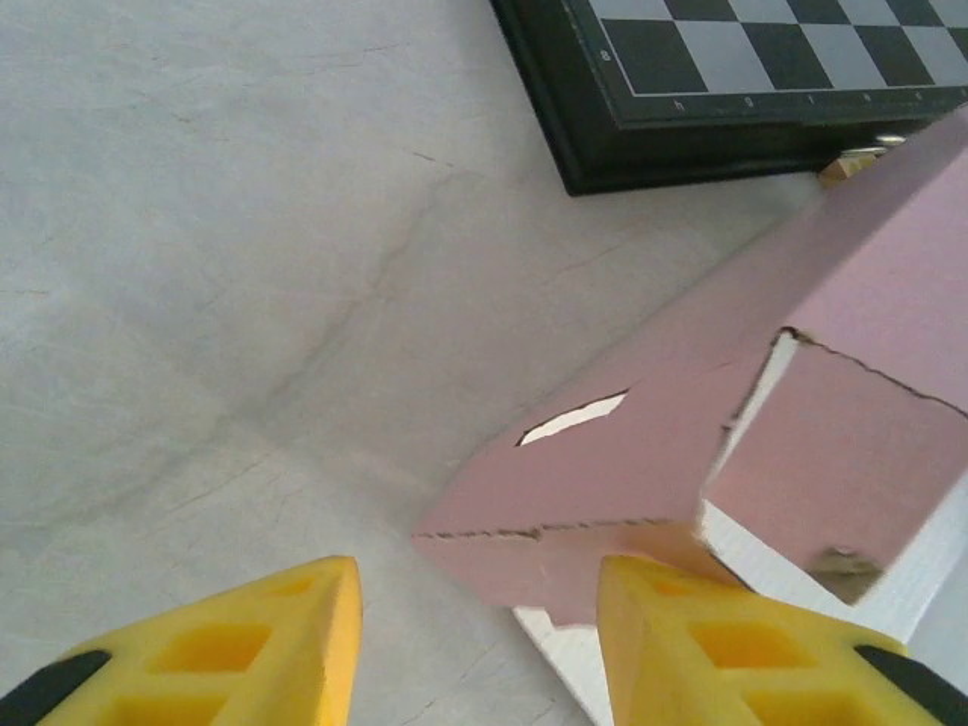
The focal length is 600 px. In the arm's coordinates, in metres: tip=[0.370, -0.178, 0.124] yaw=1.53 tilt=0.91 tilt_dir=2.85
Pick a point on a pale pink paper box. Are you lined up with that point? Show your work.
Pale pink paper box: at (849, 457)
Where the gripper would land if lowered vertically: (377, 609)
Error right in the image: about 0.046 m
Error up in the image: about 0.017 m
Image right, in the arm's axes = (cos(yaw), sin(yaw)) = (cos(1.53), sin(1.53)) = (0.041, 0.999)
Image up, in the arm's axes = (-sin(yaw), cos(yaw)) = (-0.999, 0.041)
Move = error right * image right + error up * image up = 0.046 * (0.041, 0.999) + 0.017 * (-0.999, 0.041) = (-0.015, 0.047) m
Target = tip + move = (0.370, -0.178) + (-0.015, 0.047) = (0.355, -0.131) m
Length of the move = sqrt((-0.015)^2 + 0.047^2) = 0.049 m
Lined up (within 0.02 m)? 0.049 >= 0.02, so no
